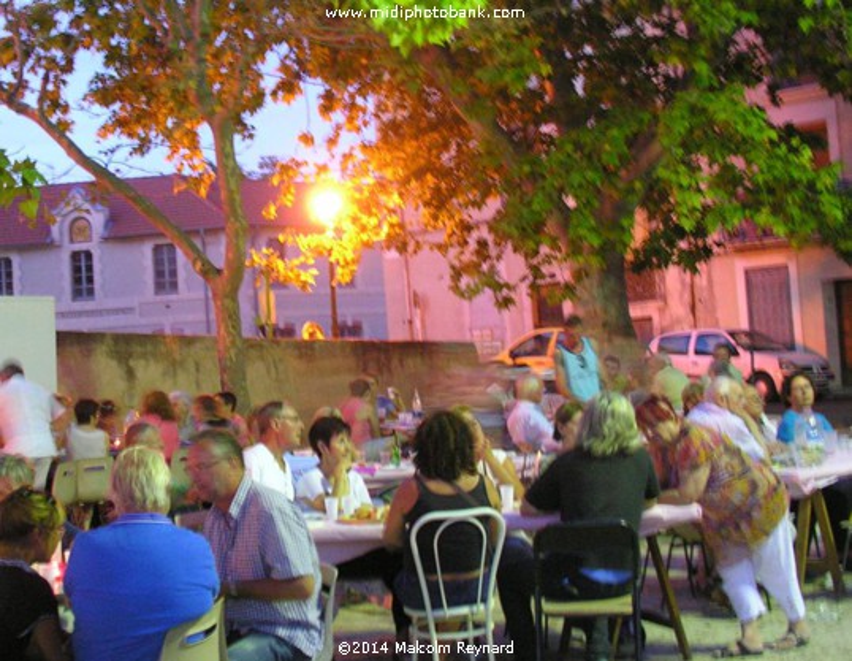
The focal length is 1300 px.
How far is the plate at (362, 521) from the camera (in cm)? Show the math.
Opposite edges: (336, 521), (383, 521)
Real size ≈ 25.0 cm
Size in the image = 383 - 336 = 47 px
Depth = focal length × real size / size in the image = 1300 × 25.0 / 47 = 691.5 cm
